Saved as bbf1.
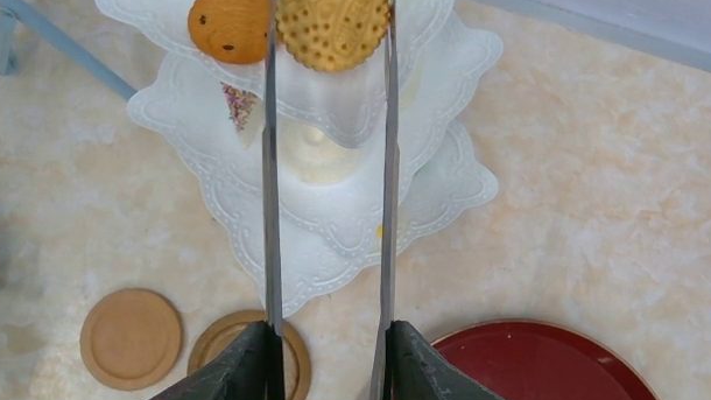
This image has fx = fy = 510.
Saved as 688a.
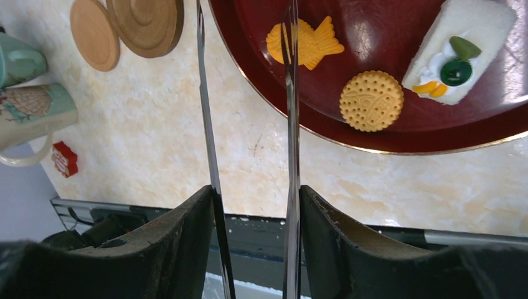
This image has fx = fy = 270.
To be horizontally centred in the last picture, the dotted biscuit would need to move left.
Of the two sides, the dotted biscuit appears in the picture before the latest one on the left.
